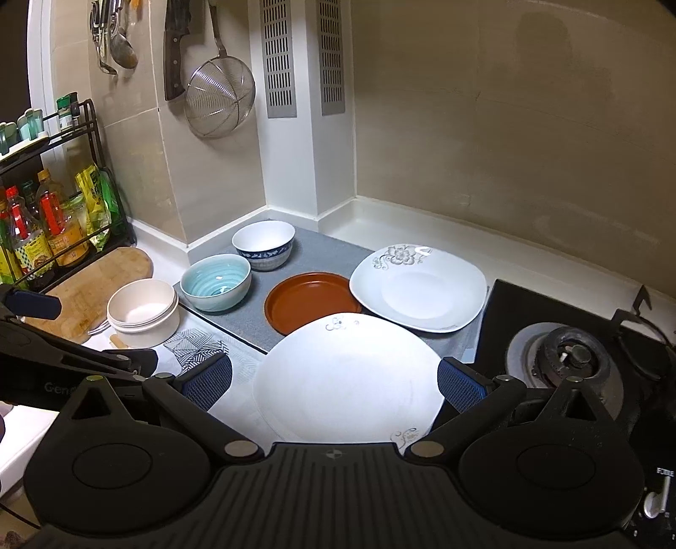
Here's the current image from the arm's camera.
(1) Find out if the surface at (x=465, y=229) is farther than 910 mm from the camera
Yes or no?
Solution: no
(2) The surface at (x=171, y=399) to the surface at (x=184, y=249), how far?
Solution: about 533 mm
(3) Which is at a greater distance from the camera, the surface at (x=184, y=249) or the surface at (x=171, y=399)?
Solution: the surface at (x=184, y=249)
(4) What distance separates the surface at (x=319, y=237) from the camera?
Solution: about 614 mm
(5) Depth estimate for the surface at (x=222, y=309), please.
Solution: about 448 mm
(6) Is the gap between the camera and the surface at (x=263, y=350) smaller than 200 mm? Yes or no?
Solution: no
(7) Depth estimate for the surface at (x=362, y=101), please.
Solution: about 558 mm
